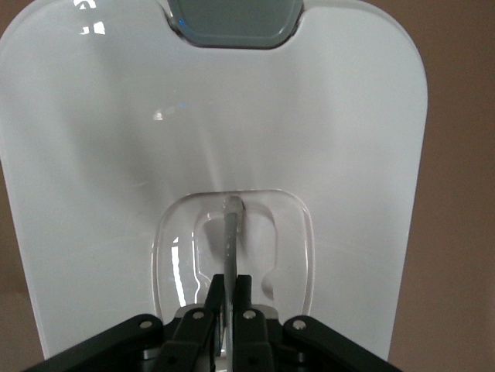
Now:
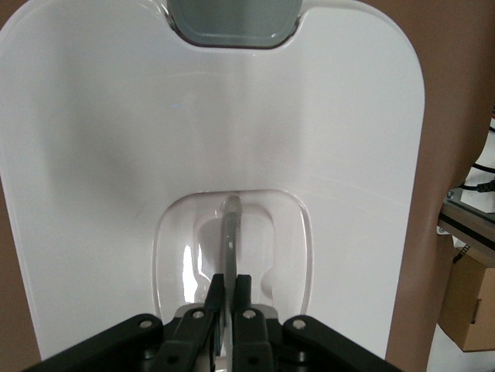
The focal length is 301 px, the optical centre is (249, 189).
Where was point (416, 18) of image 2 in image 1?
[483, 151]
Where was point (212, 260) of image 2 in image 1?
moved
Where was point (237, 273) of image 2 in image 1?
moved
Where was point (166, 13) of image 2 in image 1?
moved
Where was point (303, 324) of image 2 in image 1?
on the gripper
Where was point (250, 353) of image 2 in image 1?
on the gripper
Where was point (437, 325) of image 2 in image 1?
out of view
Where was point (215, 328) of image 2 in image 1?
on the gripper
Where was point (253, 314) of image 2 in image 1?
on the gripper
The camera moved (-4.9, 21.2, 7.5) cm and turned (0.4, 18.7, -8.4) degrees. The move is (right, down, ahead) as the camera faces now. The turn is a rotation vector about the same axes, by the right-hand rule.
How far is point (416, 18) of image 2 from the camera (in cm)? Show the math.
In image 1: (483, 151)
Lens distortion: small
Corrected for the turn = (483, 151) rotated by (-0.4, -18.7, 8.4) degrees = (356, 182)
Parallax in y = 182 - 18 = 164 px
Pixels from centre = 182 - 189 = -7 px
Depth = (focal length · move down - pixels from centre · move ahead) / parallax = (301 · 21.2 - (-7) · 7.5) / 164 = (6381.2 - (-52.5)) / 164 = 6433.7 / 164 = 39.2 cm
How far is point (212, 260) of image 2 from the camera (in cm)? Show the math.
In image 1: it moved, so can't triangulate
Depth ≈ 15.8 cm
